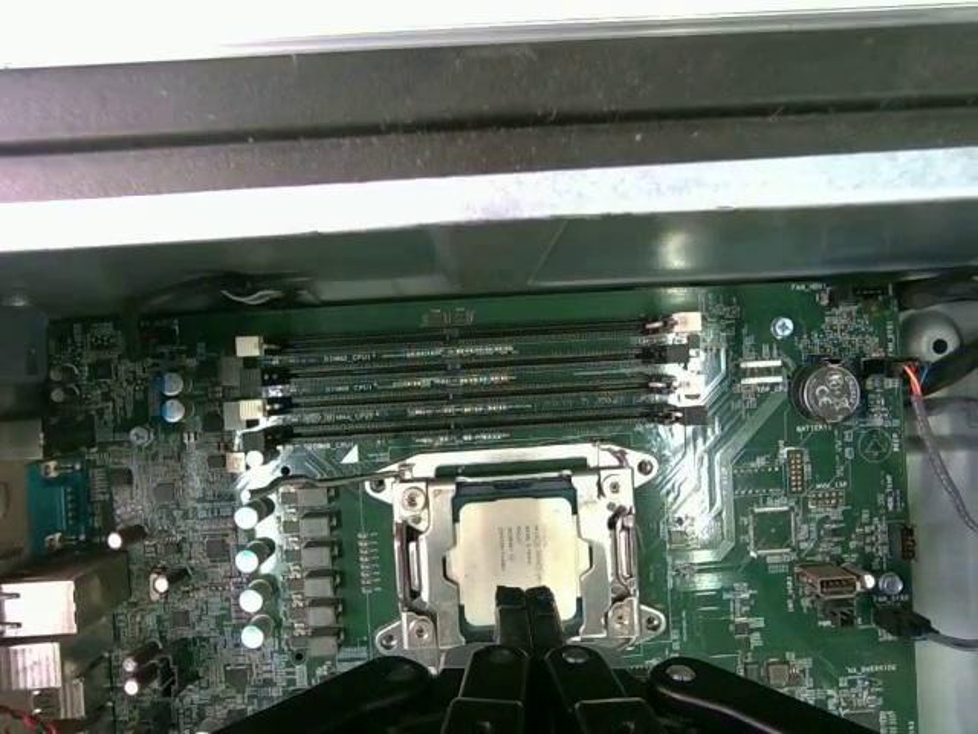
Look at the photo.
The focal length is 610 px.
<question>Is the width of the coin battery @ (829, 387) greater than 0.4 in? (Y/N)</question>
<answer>Y</answer>
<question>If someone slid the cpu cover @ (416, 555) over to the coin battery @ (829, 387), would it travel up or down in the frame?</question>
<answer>up</answer>
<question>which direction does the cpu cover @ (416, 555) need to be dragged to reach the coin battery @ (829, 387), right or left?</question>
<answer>right</answer>
